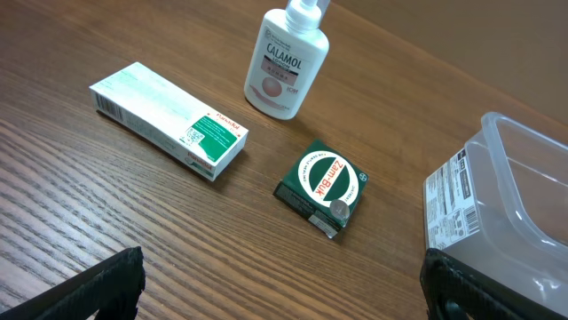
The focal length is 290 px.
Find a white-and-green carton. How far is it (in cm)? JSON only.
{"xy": [137, 97], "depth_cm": 23.2}
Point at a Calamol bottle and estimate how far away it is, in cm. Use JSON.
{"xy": [293, 44], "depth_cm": 23.9}
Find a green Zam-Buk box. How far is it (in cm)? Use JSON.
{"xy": [320, 188], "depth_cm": 24.0}
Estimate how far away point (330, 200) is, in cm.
23.6
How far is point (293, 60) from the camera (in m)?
0.249
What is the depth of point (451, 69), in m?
0.535
